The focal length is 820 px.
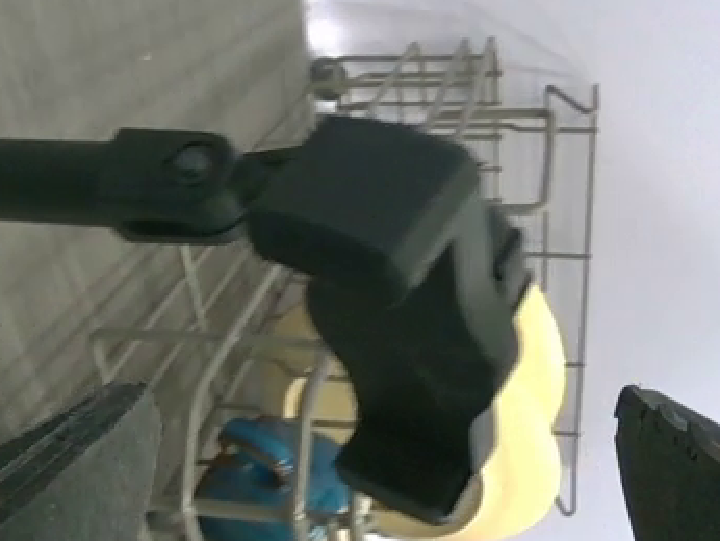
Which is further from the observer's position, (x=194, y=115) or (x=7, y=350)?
(x=194, y=115)

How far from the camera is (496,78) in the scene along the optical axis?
64.8 cm

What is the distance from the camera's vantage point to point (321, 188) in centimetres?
10.6

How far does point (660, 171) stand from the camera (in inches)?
25.53

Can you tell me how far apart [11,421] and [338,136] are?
268 millimetres

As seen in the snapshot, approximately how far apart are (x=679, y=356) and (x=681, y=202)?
155 millimetres

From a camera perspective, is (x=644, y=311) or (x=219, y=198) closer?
(x=219, y=198)

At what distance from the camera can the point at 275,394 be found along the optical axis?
0.496 metres

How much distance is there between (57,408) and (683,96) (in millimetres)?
495

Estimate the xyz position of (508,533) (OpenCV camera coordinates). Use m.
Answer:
(0.089, 0.158, 0.478)

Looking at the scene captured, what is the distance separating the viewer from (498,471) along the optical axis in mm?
440

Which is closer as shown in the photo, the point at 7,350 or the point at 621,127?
the point at 7,350

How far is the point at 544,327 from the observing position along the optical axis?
490mm

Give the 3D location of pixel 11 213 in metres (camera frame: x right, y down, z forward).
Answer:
(-0.073, -0.012, 0.177)

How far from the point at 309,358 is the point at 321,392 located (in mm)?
22

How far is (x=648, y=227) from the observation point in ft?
2.219

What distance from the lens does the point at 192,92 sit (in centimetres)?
46.4

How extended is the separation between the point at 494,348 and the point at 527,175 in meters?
0.583

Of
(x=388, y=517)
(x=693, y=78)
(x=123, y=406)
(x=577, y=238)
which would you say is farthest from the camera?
(x=577, y=238)

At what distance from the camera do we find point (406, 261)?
98 mm

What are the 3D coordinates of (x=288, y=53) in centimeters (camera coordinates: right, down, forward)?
(-5.1, -15.7, 60.4)

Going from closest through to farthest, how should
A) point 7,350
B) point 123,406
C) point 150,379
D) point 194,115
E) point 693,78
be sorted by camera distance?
1. point 123,406
2. point 7,350
3. point 150,379
4. point 194,115
5. point 693,78

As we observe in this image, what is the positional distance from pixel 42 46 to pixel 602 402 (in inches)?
24.03
